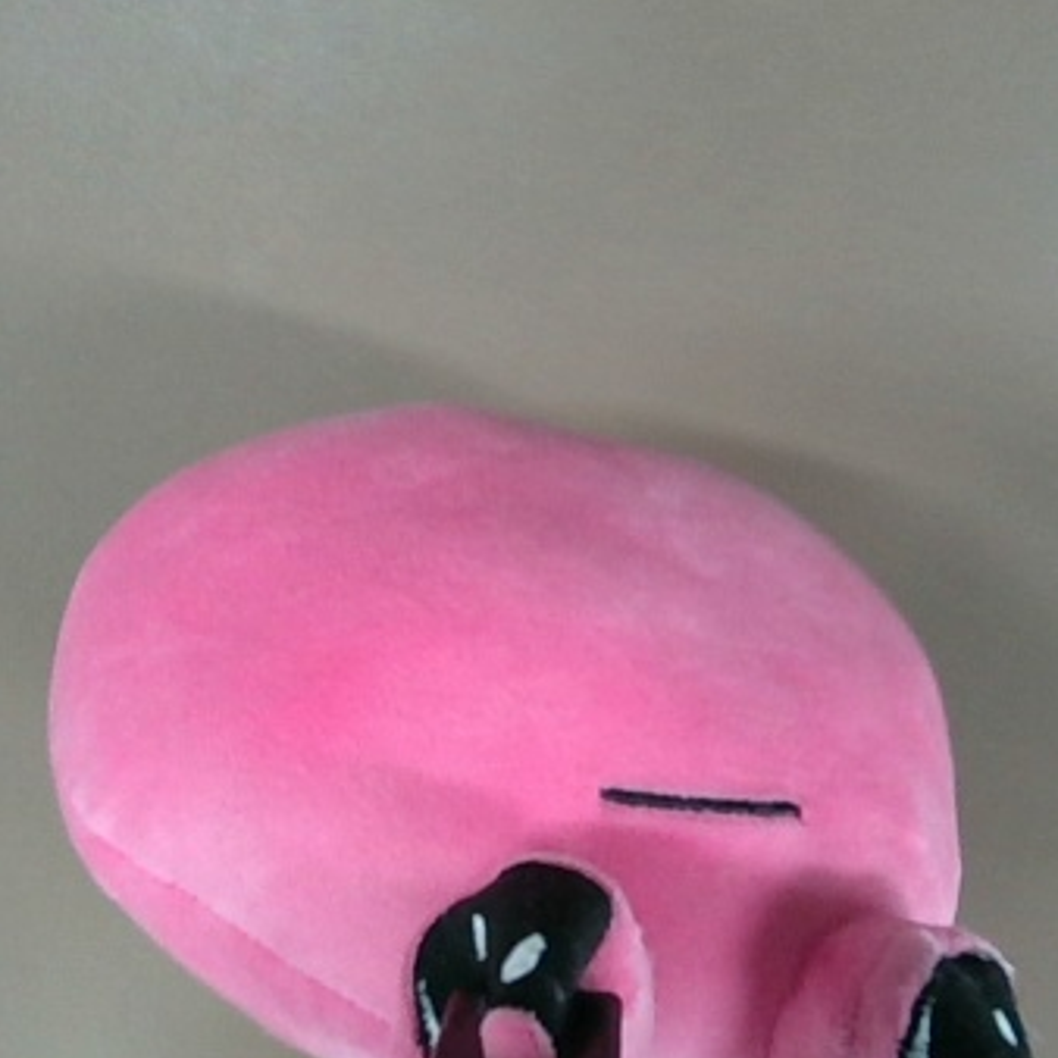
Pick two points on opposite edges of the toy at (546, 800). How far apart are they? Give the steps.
Actual size ≈ 14.7 cm
Edges: (50, 707), (955, 877)
Size in the image = √((955 - 50)² + (877 - 707)²) = 921 px
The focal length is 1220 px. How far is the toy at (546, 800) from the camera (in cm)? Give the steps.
Distance from the camera = focal length × actual size / size in the image = 1220 × 14.7 / 921 = 19.5 cm
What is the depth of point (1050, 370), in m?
0.386
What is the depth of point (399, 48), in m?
0.354
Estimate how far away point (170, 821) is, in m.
0.186
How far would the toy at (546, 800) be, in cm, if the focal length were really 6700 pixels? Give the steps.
Distance from the camera = focal length × actual size / size in the image = 6700 × 14.7 / 921 = 106.9 cm
